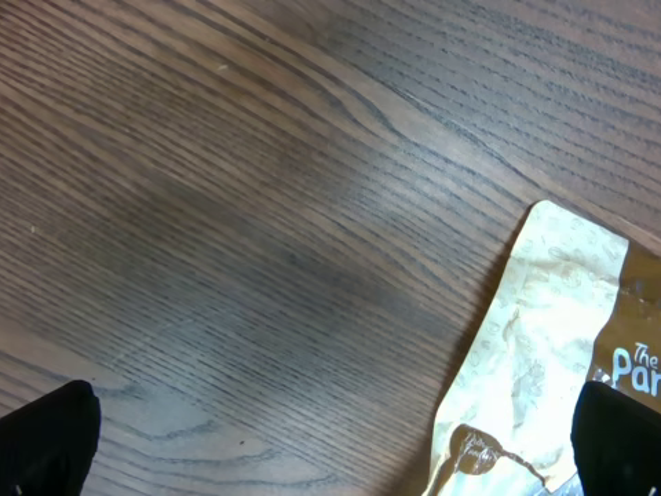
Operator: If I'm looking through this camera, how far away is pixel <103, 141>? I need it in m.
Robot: 0.178 meters from the camera.
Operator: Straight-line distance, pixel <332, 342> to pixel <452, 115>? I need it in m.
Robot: Somewhere around 0.107 meters.
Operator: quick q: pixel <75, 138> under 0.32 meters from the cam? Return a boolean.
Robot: true
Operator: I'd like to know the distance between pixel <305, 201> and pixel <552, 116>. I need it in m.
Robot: Close to 0.105 meters.
